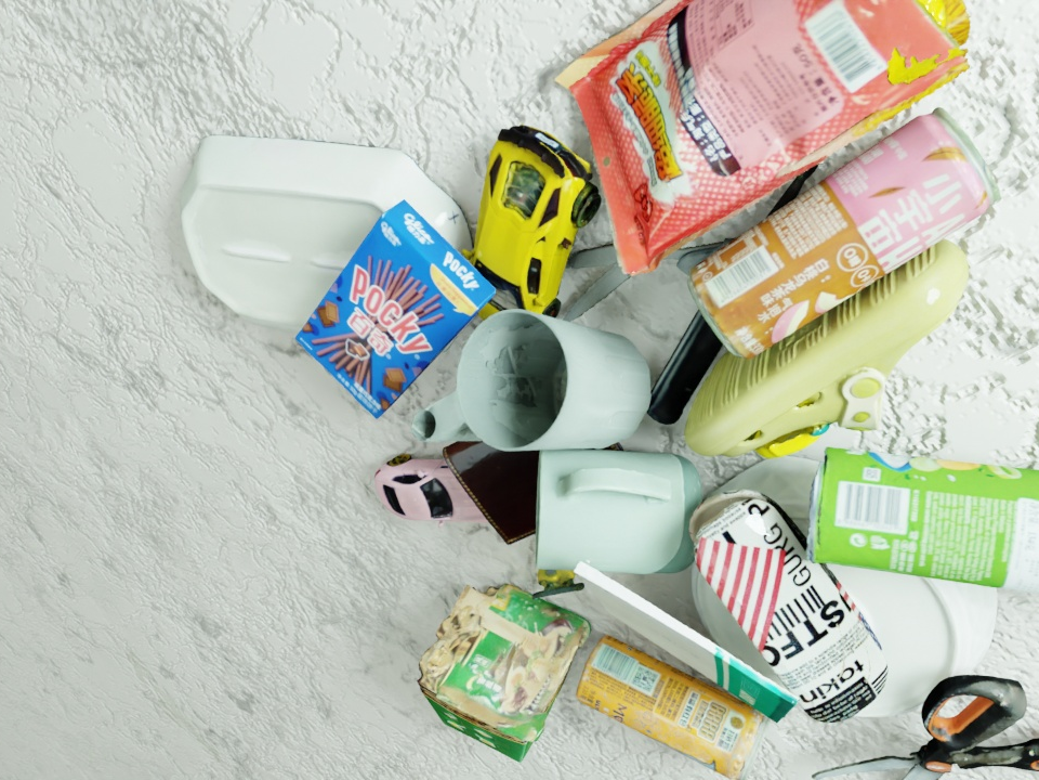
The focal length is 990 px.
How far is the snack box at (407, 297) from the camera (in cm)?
67.7
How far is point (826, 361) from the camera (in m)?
0.516
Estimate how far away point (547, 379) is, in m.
0.591
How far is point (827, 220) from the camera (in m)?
0.474
